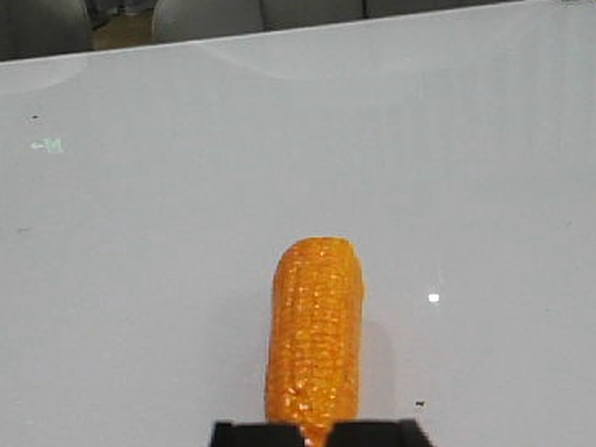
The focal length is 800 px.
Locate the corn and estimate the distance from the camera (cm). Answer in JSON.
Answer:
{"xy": [316, 323], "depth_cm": 34.1}

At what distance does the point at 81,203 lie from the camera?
0.569 meters

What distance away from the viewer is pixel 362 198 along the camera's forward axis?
521 millimetres

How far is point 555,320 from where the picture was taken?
0.390 meters

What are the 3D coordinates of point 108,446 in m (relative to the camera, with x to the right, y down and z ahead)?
(-0.084, 0.099, 0.356)

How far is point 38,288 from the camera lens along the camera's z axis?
1.564 feet

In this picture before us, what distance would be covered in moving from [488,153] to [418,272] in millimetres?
149

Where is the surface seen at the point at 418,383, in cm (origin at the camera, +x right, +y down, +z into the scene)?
(5.5, 7.3, 36.4)

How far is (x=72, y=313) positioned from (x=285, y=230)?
13.6cm

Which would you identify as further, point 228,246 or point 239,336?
point 228,246

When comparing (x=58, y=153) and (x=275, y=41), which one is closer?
(x=58, y=153)

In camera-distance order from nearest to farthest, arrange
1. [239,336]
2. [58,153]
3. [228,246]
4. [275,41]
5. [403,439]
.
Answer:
1. [403,439]
2. [239,336]
3. [228,246]
4. [58,153]
5. [275,41]

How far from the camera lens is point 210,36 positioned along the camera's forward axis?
96.8cm

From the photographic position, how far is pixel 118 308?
17.67 inches

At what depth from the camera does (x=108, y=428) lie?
1.198ft

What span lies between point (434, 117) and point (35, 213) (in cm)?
30.0

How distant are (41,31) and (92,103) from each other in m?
0.400

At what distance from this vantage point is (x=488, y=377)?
361 mm
